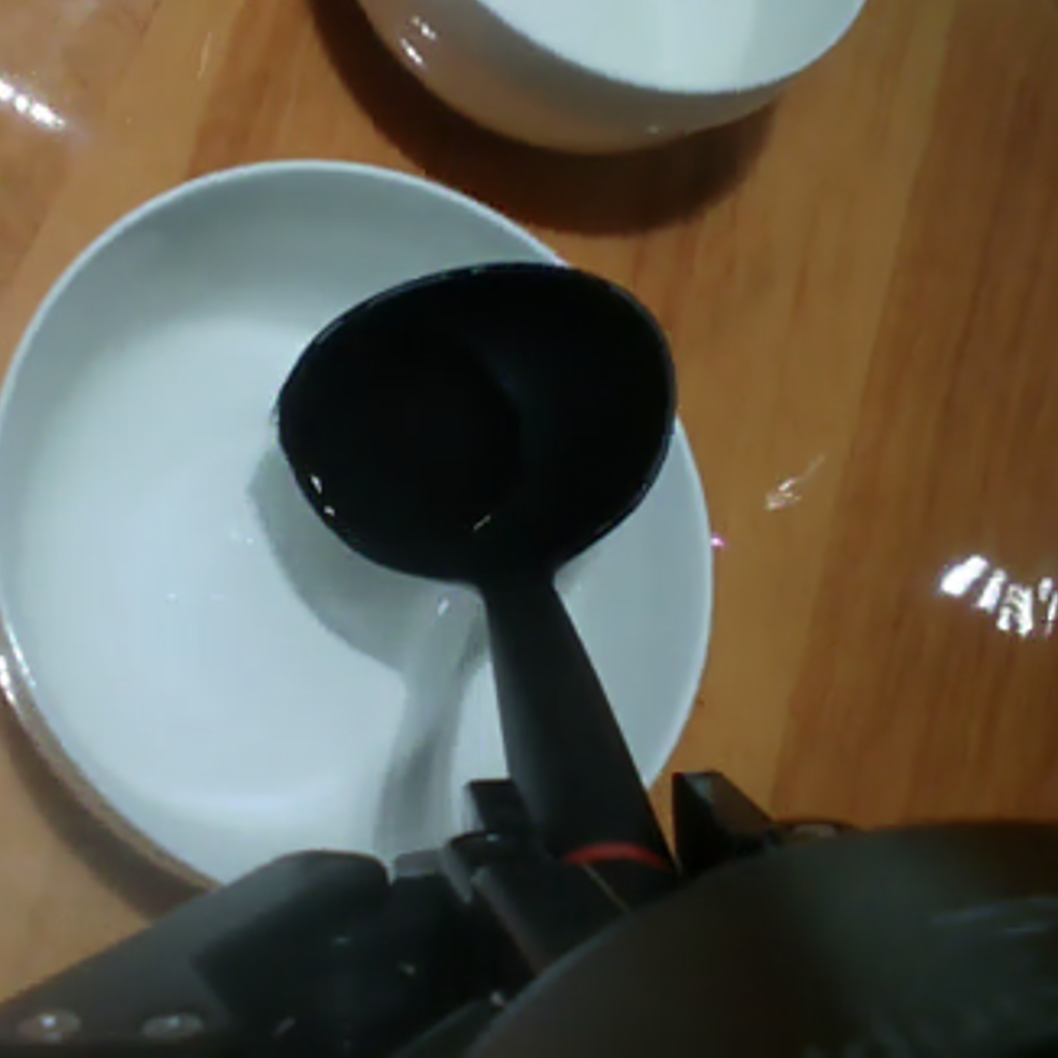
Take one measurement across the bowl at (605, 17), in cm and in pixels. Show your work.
True span ≈ 15.0 cm
Edge pixels: (371, 21), (851, 21)
Apparent span = 851 - 371 = 480 px
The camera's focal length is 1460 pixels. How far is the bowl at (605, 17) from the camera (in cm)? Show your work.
Distance = focal length * true span / apparent span = 1460 * 15.0 / 480 = 45.6 cm
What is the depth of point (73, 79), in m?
0.45
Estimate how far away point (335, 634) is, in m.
0.41
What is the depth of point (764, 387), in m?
0.50
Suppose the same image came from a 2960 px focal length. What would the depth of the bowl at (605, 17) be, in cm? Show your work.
Distance = focal length * true span / apparent span = 2960 * 15.0 / 480 = 92.5 cm
